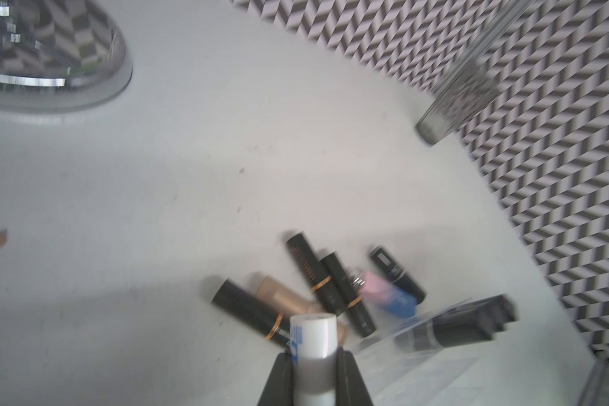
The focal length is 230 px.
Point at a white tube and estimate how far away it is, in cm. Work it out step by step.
Pixel: (314, 344)
Edge pixels: (293, 366), (335, 366)
Size in the image = 335 − 293 = 42 px
Physical size ≈ 1.6 cm
Depth = focal length × physical size / size in the image = 230 × 1.6 / 42 = 8.8 cm
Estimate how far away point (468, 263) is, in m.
0.382
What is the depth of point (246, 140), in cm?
27.5
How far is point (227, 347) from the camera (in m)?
0.174
